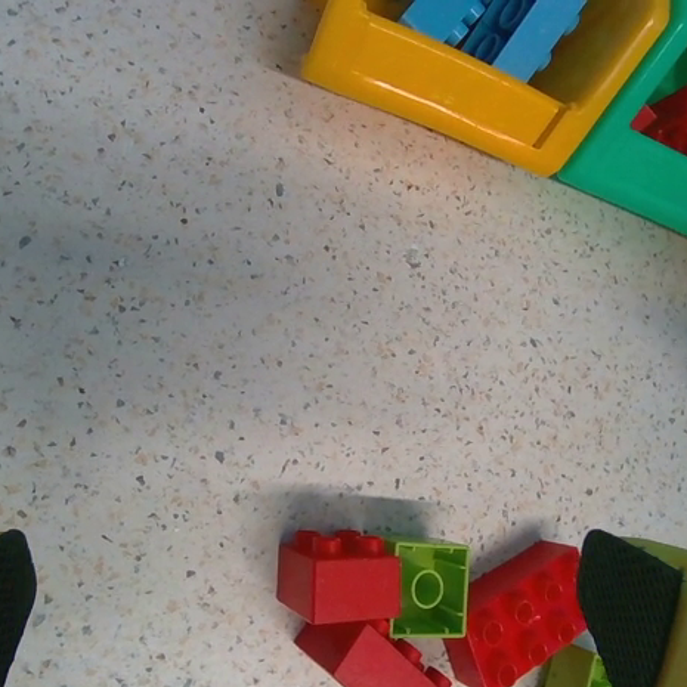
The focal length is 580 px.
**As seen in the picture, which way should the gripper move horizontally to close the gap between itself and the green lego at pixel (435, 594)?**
right

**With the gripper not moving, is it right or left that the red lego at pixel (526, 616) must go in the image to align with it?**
left

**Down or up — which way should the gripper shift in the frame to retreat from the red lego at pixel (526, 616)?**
up

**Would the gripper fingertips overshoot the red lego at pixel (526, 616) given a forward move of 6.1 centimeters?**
no

